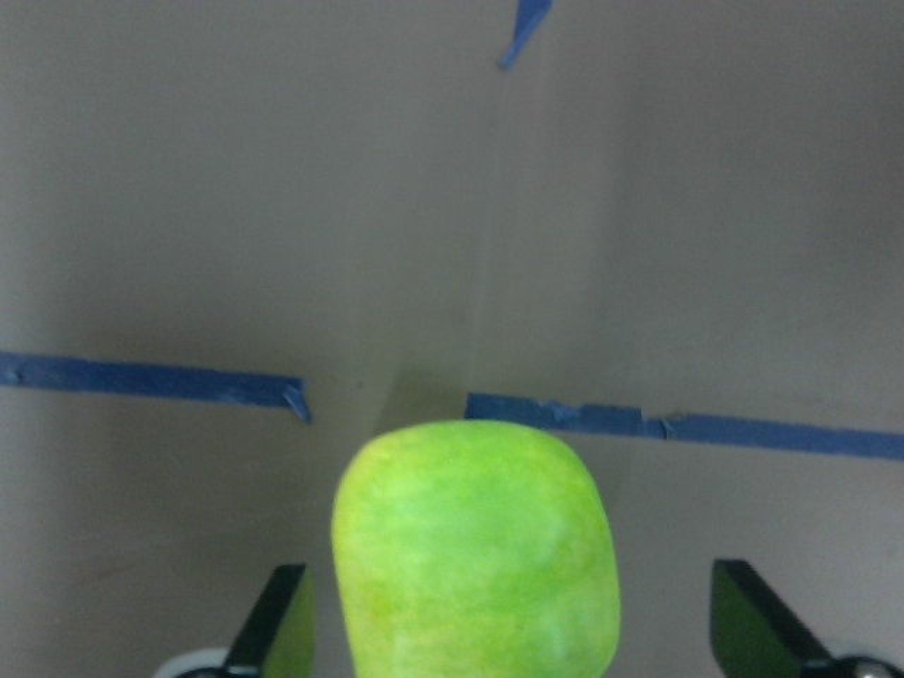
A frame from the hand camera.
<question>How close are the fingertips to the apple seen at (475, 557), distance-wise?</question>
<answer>~11mm</answer>
